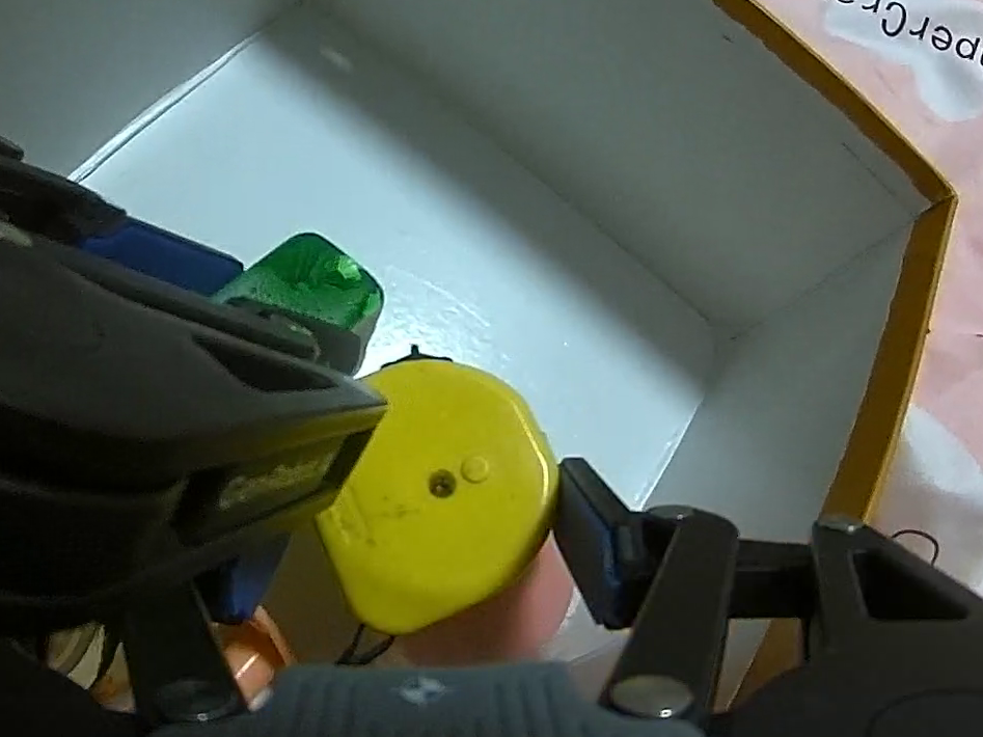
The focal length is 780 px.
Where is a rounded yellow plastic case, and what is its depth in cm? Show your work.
Position in the image: (438, 505)
Edges: (394, 636), (485, 371)
Size in pixels = sqrt((485 - 394)**2 + (636 - 371)**2) = 280 px
Real size ~ 5.0 cm
Depth = focal length * real size / size in pixels = 780 * 5.0 / 280 = 13.9 cm
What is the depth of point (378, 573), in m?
0.126
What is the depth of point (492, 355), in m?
0.246
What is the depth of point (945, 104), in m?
0.391
